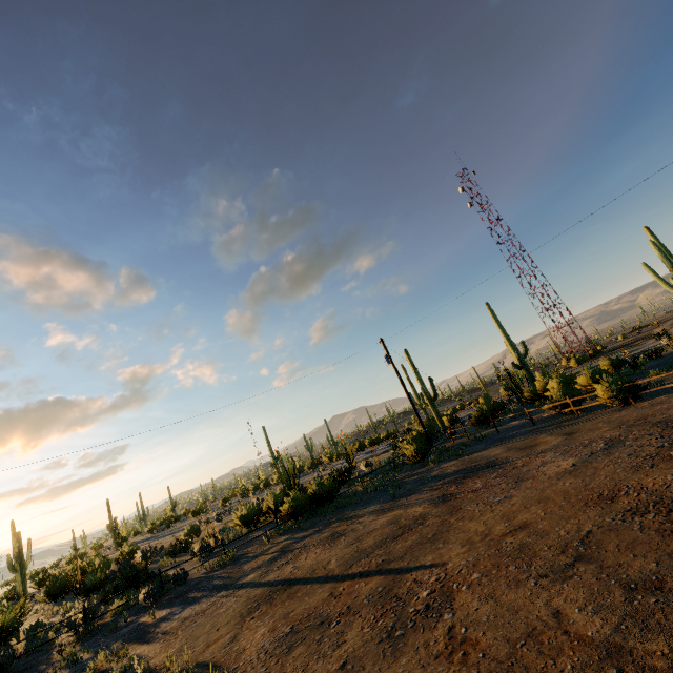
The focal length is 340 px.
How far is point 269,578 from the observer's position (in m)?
10.6

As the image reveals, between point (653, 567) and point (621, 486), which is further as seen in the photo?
point (621, 486)

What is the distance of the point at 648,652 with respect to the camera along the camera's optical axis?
3.27 meters

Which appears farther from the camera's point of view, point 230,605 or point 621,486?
point 230,605

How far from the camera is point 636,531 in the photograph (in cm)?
520

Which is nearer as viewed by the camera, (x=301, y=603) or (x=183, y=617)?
(x=301, y=603)

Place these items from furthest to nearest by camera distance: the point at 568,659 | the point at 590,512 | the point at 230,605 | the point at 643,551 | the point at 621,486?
1. the point at 230,605
2. the point at 621,486
3. the point at 590,512
4. the point at 643,551
5. the point at 568,659

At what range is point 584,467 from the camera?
8.67 meters

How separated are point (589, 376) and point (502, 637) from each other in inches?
856

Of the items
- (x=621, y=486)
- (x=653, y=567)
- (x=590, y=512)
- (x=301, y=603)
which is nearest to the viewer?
(x=653, y=567)

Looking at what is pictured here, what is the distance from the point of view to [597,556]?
5000 millimetres

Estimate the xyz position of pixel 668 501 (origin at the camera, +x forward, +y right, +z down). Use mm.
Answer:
(5648, 5569, 2762)

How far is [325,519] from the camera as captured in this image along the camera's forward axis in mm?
16094

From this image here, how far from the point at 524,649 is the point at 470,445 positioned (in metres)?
17.1

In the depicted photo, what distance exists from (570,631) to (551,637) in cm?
23

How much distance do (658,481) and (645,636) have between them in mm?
4170

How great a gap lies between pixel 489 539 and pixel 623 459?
4113 millimetres

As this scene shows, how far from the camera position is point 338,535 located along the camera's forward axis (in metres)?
12.3

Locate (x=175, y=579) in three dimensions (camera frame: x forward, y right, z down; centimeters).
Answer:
(1453, -697, 1051)

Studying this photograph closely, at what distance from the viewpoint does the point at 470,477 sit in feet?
42.5

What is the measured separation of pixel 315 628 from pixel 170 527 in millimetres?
72314

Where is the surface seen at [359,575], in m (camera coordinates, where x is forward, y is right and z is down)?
(8.03, 0.54, 5.71)

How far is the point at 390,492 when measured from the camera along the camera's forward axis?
1483 centimetres
